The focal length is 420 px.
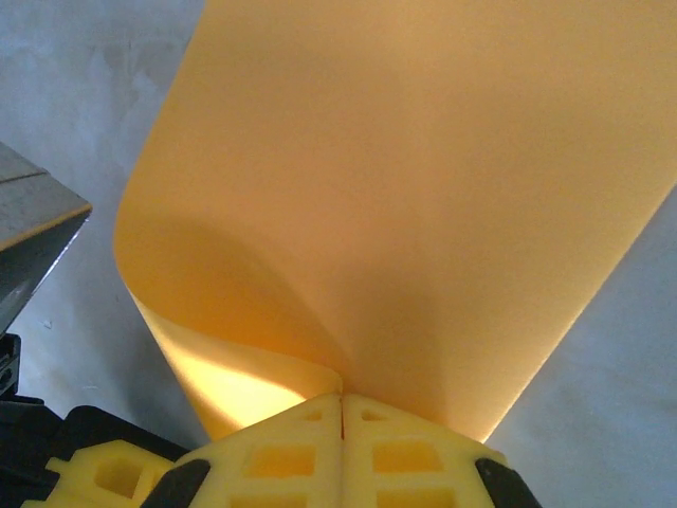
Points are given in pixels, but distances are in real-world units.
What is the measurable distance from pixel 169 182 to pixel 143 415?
7.8 centimetres

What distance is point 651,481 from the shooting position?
0.067m

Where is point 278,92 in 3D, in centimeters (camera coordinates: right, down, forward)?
(-1.3, -3.6, 9.0)

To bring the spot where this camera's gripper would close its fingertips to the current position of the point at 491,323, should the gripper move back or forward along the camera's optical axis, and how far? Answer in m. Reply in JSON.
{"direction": "back", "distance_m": 0.018}

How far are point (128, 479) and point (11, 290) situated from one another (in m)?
0.056

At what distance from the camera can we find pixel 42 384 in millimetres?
166

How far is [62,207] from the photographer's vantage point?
0.249ft

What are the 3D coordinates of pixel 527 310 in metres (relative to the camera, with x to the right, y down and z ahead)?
(0.033, 0.009, 0.073)

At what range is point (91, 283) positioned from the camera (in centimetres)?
14.1

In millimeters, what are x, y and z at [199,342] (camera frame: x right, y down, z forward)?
(-36, 22, 107)

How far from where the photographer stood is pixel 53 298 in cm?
15.5

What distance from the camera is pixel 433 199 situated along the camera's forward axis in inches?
3.05

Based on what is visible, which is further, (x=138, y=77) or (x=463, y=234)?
(x=138, y=77)

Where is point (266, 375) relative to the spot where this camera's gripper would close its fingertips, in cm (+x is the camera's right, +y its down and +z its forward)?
(-1.8, -0.7, 0.6)

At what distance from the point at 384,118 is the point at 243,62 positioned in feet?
0.124

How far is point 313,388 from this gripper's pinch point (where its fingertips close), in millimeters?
9

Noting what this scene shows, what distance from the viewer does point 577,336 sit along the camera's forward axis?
0.230 ft

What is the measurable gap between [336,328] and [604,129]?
0.199 feet

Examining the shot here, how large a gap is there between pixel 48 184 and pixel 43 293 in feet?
0.347

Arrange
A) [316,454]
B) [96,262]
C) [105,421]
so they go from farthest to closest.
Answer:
[96,262] → [105,421] → [316,454]

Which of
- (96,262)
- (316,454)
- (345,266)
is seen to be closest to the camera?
(316,454)

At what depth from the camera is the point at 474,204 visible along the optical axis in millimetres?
74

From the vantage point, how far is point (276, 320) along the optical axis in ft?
0.319

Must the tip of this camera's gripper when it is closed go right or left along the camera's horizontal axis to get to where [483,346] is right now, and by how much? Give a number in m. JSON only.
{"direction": "right", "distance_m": 0.026}

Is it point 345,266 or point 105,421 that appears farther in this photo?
point 105,421

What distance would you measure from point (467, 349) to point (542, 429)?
0.019 metres

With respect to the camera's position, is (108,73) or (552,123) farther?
(108,73)
